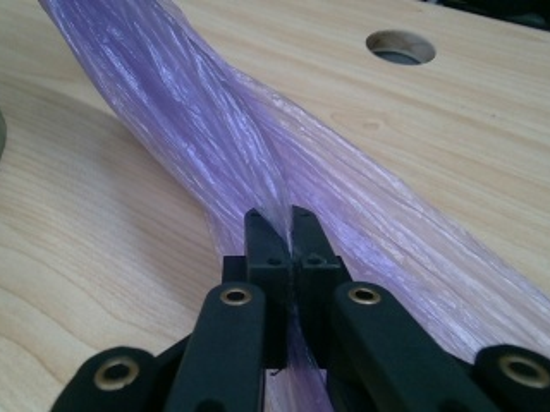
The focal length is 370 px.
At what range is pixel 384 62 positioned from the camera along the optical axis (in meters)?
0.266

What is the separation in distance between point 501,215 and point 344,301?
0.493ft

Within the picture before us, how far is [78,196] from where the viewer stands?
0.568ft

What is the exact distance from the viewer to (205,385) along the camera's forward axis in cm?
4.9

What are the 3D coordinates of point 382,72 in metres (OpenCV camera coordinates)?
(0.072, -0.090, 0.257)

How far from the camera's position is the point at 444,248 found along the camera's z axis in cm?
16.4

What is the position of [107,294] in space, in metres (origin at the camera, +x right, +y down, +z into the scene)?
(-0.067, 0.035, 0.144)

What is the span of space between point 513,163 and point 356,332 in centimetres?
19.1

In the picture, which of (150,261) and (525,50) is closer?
(150,261)

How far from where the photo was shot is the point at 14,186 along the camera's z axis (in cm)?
17.4

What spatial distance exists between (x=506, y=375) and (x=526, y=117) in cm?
23.0

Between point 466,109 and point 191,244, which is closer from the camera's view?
point 191,244

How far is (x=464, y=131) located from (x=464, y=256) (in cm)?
9.3

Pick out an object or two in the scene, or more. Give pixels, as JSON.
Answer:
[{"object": "bunched film", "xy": [208, 121]}]

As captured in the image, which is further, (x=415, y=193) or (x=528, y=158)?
(x=528, y=158)

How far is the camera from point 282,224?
9.8cm

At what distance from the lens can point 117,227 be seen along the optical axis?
6.45 inches

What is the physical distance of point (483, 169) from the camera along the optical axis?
205 mm
